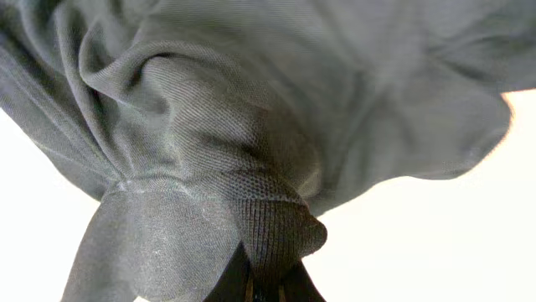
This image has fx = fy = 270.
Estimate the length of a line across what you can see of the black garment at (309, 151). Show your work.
Actual size ≈ 28.3 cm
Endpoints: (43, 151), (488, 151)
Size in pixels = 488 - 43 = 445 px
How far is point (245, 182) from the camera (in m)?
0.10
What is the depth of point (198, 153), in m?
0.11
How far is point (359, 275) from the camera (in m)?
0.25
